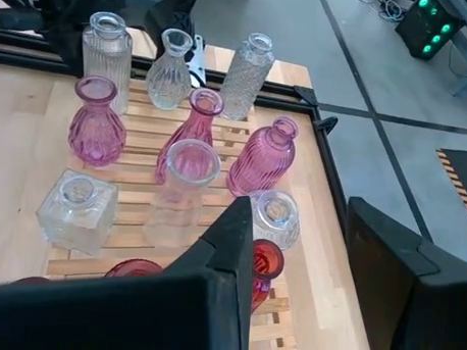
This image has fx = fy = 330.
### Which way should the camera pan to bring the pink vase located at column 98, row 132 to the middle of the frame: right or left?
left

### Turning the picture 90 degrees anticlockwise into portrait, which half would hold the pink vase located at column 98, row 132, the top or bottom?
bottom

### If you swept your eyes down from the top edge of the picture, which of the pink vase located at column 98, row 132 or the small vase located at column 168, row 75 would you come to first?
the small vase

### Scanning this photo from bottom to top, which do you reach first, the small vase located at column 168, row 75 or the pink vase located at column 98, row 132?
the pink vase

